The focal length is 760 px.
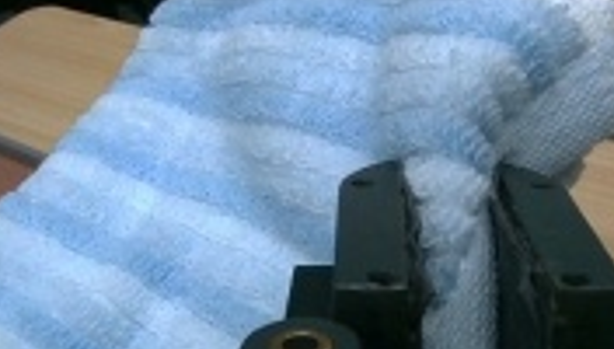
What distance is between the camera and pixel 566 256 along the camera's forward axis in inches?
3.11

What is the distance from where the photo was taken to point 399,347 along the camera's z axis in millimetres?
77

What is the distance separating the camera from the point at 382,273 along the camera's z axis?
0.263 feet

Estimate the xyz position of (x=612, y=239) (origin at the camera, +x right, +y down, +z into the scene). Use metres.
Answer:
(0.164, 0.035, 0.391)

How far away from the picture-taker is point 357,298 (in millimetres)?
78

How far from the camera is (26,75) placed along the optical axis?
581 millimetres

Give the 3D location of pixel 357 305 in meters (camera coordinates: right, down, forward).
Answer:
(0.005, 0.013, 0.078)

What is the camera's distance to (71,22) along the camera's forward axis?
0.635 m

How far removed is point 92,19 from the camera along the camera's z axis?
63.5cm

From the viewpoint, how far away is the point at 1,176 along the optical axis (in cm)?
38.6

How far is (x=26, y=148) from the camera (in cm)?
36.7

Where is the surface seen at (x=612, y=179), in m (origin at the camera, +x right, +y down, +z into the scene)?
(0.178, 0.003, 0.425)
